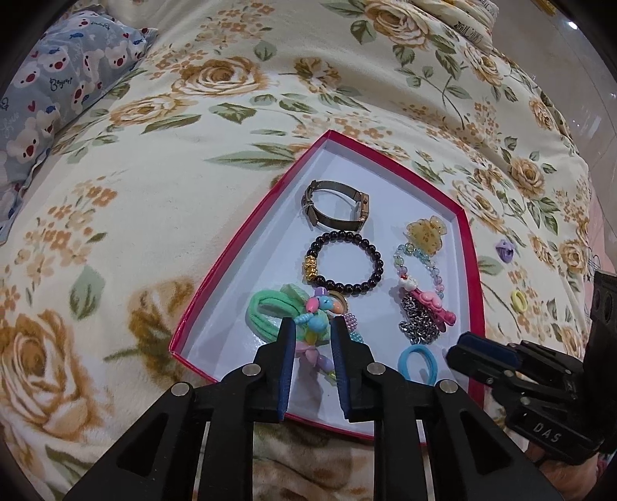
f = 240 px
the surface at column 291, row 449 distance from viewpoint:
11.0 centimeters
more remote of the surface at column 460, row 186 and the surface at column 326, row 451:
the surface at column 460, row 186
the surface at column 319, row 446 to the surface at column 205, row 311 straight line:
10.7 centimeters
the surface at column 371, row 268 camera range:
19.5 centimeters
dist the surface at column 371, row 268 to the surface at column 326, row 451:
14.4 centimeters
the surface at column 334, row 116 distance from viewpoint:
35.8 centimeters
estimated 3D distance, the surface at column 291, row 449 to the surface at column 334, row 116:
44.9 centimeters
